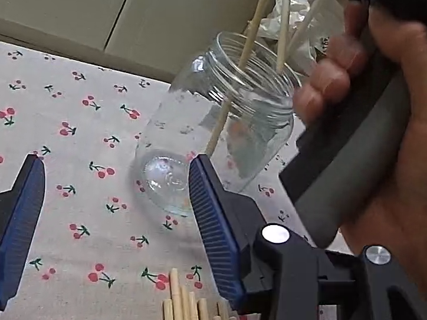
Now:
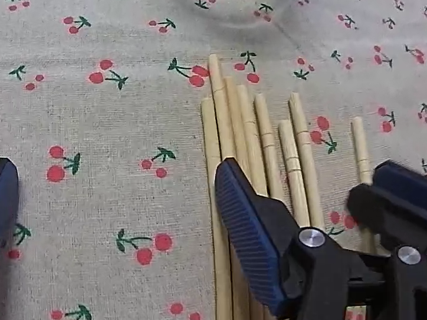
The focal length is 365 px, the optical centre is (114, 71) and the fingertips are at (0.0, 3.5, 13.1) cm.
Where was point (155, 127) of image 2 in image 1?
[131, 316]
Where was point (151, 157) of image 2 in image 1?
out of view
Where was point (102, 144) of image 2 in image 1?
out of view
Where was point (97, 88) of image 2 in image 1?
[93, 285]
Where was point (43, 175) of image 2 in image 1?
out of view
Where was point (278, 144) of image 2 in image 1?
out of view
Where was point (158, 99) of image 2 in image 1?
[134, 297]
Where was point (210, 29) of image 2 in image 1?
[172, 247]
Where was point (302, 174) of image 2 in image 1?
out of view
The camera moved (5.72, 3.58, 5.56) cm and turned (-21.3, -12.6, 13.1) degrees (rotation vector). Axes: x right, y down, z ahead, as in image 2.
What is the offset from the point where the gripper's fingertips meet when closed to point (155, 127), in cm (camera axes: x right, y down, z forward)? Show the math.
Same point in image 1: (131, 316)
Lens distortion: too large to triangulate
Depth by eye ≈ 14.2 cm
Right of the camera = (x - centre x) * depth / focal length = (155 - 114) * 14.2 / 365 = 1.6 cm
Down from the camera = (y - centre y) * depth / focal length = (127 - 71) * 14.2 / 365 = 2.2 cm
From the fingertips = (right, down, depth) - fingertips = (1.6, 2.2, 14.2) - (0.0, 3.5, 13.1) = (1.6, -1.3, 1.1) cm
Would closing now pinch that exact spot? maybe
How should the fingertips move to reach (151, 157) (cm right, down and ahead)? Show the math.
Same point in image 1: out of view, so can't triangulate
Depth by eye ≈ 13.4 cm
Right of the camera = (x - centre x) * depth / focal length = (151 - 114) * 13.4 / 365 = 1.4 cm
Down from the camera = (y - centre y) * depth / focal length = (157 - 71) * 13.4 / 365 = 3.2 cm
From the fingertips = (right, down, depth) - fingertips = (1.4, 3.2, 13.4) - (0.0, 3.5, 13.1) = (1.4, -0.3, 0.3) cm
Would closing now pinch that exact spot? yes
